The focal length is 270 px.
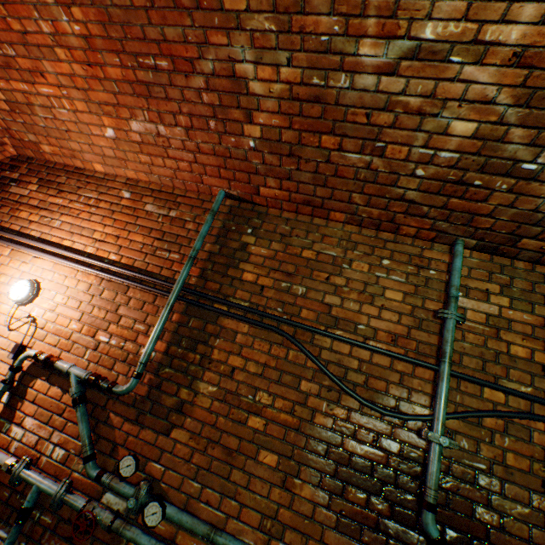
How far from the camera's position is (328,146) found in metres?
2.04

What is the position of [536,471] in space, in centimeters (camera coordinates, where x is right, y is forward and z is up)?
(171, 177, -129)

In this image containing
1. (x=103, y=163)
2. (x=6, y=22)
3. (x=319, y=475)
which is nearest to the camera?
(x=319, y=475)

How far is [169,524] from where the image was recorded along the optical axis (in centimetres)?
190

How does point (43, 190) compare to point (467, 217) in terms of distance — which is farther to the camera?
point (43, 190)

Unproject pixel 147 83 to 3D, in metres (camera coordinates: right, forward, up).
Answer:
(-0.97, 2.12, 1.47)

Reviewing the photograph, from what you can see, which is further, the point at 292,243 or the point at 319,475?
the point at 292,243

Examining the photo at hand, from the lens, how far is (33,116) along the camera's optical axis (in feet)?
9.44

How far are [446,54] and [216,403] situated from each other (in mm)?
2648

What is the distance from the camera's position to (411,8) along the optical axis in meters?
1.30

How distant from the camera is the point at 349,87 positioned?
1.68 m

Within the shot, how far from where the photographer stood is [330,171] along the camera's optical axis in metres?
2.21

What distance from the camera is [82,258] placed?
9.11 ft

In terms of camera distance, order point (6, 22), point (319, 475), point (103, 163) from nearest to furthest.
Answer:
1. point (319, 475)
2. point (6, 22)
3. point (103, 163)

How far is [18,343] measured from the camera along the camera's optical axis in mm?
2482

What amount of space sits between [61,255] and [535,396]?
429 centimetres

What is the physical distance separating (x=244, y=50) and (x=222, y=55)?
0.17 metres

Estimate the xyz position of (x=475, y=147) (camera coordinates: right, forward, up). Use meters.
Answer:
(1.28, 1.72, 0.79)

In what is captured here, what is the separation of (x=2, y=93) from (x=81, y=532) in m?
4.00

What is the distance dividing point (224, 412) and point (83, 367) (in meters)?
1.33

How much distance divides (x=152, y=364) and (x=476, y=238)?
2915 millimetres

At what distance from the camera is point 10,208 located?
10.5ft
